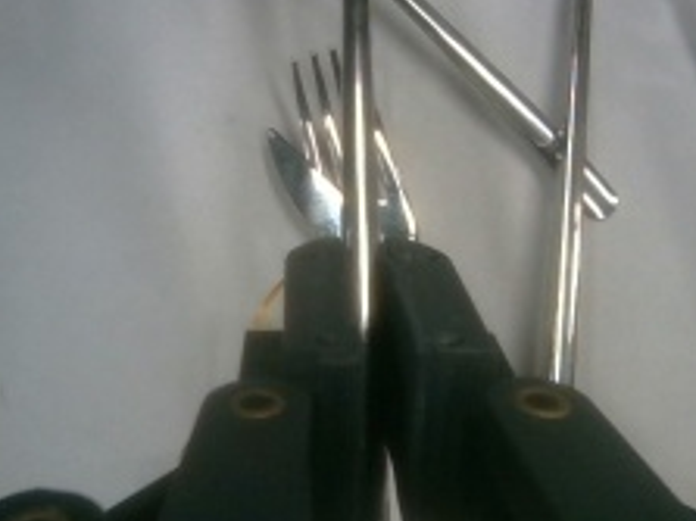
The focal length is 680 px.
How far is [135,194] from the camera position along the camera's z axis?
185mm

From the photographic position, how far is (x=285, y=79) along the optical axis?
0.196 m

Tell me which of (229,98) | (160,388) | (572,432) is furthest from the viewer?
(229,98)

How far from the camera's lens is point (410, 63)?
0.199 meters

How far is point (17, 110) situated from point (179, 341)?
8.4 centimetres

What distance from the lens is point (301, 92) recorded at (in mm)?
195

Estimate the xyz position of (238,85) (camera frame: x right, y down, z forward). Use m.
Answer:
(-0.032, -0.051, 0.195)

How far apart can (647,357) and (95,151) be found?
159 millimetres

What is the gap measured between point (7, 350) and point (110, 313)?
0.028 meters

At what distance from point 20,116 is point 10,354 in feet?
0.225

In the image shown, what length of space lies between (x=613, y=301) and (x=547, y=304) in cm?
1.7

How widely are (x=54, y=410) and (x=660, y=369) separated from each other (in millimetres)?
156

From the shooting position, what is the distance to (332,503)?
0.073 meters

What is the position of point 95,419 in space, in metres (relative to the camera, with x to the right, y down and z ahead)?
(-0.065, 0.041, 0.169)

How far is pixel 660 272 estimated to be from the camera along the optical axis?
0.187 m

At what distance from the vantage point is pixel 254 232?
184 millimetres

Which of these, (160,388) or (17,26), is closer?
(160,388)

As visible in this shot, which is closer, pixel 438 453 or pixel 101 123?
pixel 438 453

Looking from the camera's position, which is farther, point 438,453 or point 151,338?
point 151,338

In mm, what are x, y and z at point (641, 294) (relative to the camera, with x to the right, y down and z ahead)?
(77, 9, 185)

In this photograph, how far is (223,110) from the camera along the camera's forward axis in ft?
0.632

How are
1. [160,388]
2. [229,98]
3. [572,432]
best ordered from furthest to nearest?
[229,98] > [160,388] > [572,432]

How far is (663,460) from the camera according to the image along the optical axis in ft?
0.573
